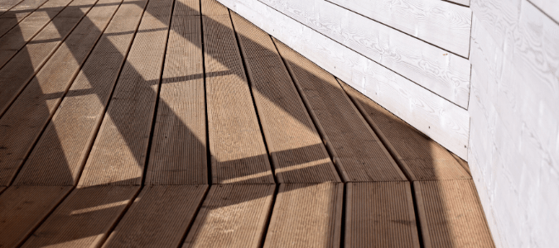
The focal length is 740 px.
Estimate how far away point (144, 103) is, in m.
2.25
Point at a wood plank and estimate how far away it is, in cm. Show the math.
Position in the image: (282, 112)
Opposite edges: (234, 13), (312, 182)
Size in pixels = sqrt((312 - 234)**2 + (182 - 13)**2) = 186 px
Real size ~ 54.0 cm
Distance = focal length * real size / size in pixels = 740 * 54.0 / 186 = 214.8 cm
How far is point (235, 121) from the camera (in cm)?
212.0
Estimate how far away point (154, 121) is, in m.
2.14
